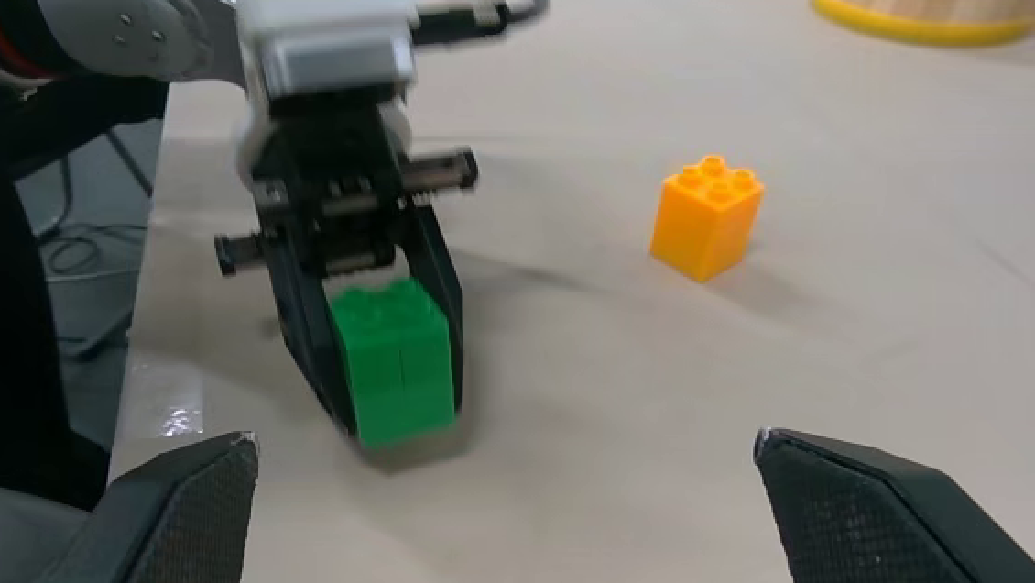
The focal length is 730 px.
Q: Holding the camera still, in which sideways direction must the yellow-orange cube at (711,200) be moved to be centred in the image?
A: Left
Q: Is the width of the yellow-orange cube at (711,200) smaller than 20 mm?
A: Nope
